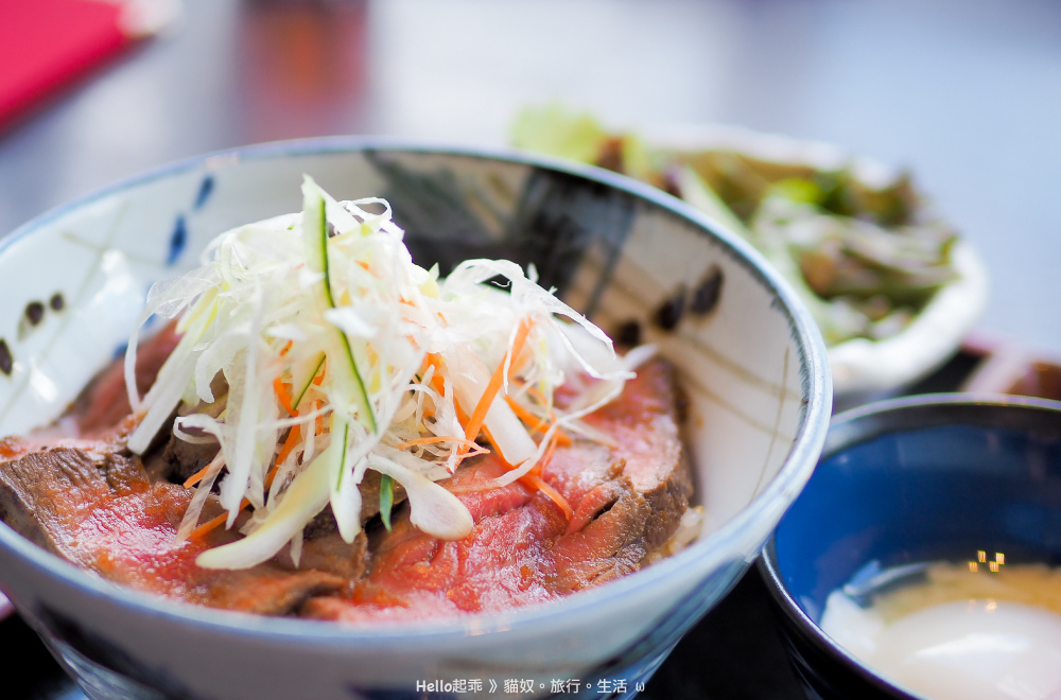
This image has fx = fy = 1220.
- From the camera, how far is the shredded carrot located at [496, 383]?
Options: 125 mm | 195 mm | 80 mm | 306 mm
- 195 mm
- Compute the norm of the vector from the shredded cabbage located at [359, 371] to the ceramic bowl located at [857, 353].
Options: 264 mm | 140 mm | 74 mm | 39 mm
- 140 mm
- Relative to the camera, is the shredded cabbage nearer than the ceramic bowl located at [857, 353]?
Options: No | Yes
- Yes
